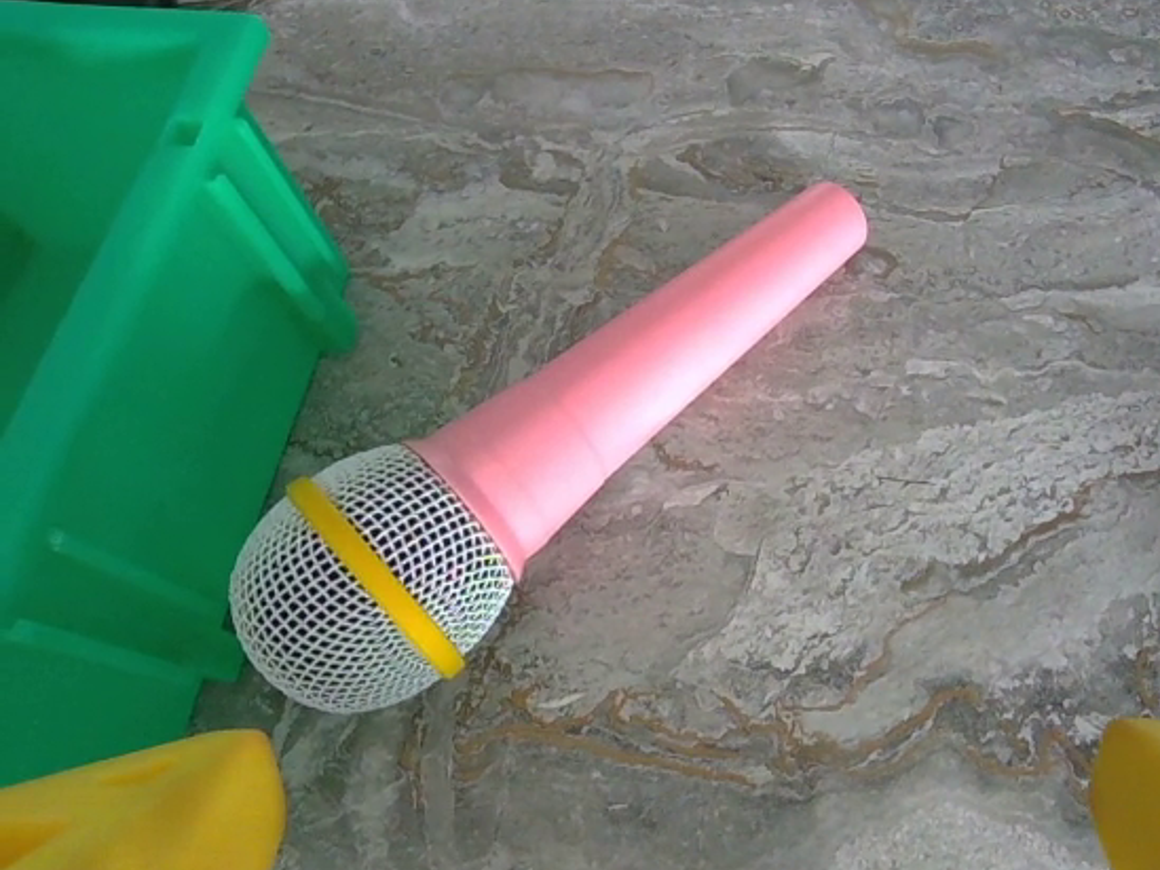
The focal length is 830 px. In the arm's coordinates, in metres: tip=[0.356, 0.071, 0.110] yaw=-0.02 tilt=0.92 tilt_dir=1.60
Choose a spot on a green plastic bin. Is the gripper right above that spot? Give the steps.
Green plastic bin: at (127, 265)
Going straight down, the gripper lands at: (717, 817)
Gap right in the picture ~ -0.101 m
Gap up in the picture ~ 0.088 m
Picture right, in the arm's axes = (cos(yaw), sin(yaw)) = (cos(-0.02), sin(-0.02)) = (1.000, -0.020)
Picture up, in the arm's axes = (-sin(yaw), cos(yaw)) = (0.020, 1.000)
Move = gap right * picture right + gap up * picture up = -0.101 * (1.000, -0.020) + 0.088 * (0.020, 1.000) = (-0.099, 0.090) m
Goal = tip + move = (0.356, 0.071) + (-0.099, 0.090) = (0.257, 0.161) m
Length of the move = sqrt((-0.099)**2 + 0.090**2) = 0.134 m
Lined up (within 0.02 m)? 0.134 >= 0.02, so no
